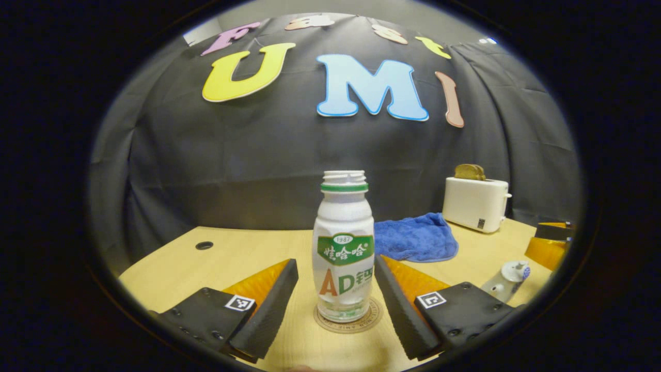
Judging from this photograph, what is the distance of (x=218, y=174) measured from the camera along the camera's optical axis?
1.204 ft

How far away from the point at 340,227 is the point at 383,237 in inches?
10.94

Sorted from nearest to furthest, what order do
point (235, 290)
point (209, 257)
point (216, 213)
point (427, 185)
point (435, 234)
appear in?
point (235, 290)
point (209, 257)
point (435, 234)
point (216, 213)
point (427, 185)

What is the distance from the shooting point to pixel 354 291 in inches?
4.14

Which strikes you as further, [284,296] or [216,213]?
[216,213]

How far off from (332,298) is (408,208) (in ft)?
1.445

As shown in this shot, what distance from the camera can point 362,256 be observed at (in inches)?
4.03

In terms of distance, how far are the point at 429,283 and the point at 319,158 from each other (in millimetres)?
366

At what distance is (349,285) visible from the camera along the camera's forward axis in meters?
0.103

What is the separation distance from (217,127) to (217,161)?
110mm

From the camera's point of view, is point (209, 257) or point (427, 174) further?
point (427, 174)

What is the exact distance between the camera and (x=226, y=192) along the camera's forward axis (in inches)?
15.12

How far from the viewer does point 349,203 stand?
0.104 metres

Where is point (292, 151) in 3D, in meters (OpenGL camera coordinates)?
(-0.093, 0.100, -0.383)

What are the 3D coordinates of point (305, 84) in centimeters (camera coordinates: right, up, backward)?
(-6.4, 31.2, -35.0)

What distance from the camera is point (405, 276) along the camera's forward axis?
95mm

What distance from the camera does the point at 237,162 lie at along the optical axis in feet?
1.207

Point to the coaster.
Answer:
(365, 322)
